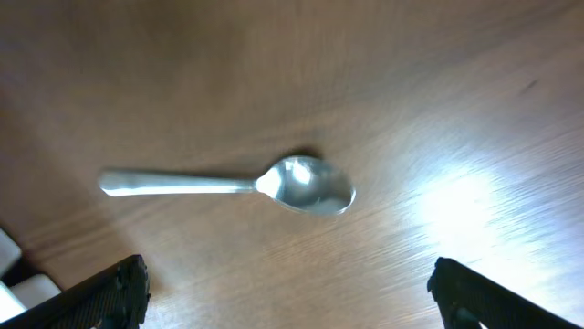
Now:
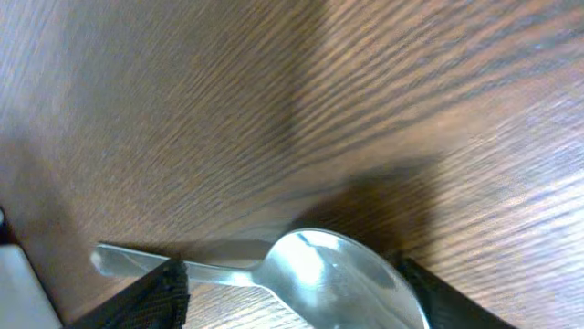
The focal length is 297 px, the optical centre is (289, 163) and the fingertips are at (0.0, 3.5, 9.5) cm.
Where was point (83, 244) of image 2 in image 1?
[71, 173]
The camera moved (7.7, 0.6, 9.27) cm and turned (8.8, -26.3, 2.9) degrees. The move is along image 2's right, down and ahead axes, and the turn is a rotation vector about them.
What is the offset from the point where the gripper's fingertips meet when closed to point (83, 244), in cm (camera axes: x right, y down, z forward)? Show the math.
In image 1: (71, 173)
Lens distortion: small
With the camera's turn undone = (71, 173) rotated by (-8.8, 26.3, -2.9) degrees = (237, 220)
Shift in x = 237 - 83 = 154 px
Pixels from centre = 237 - 289 = -52 px
Depth = (focal length · move right - pixels from centre · move ahead) / shift = (297 · 7.7 - (-52) · 9.27) / 154 = (2286.9 - (-482.04)) / 154 = 2768.94 / 154 = 18.0 cm
Right of the camera = (x - centre x) · depth / focal length = (83 - 289) · 18.0 / 297 = -12.5 cm
Down from the camera = (y - centre y) · depth / focal length = (244 - 163) · 18.0 / 297 = 4.9 cm
Offset = (right, down, depth) - fingertips = (-12.5, 4.9, 18.0) - (0.0, 3.5, 9.5) = (-12.5, 1.4, 8.5) cm
Would closing now pinch that exact spot? no
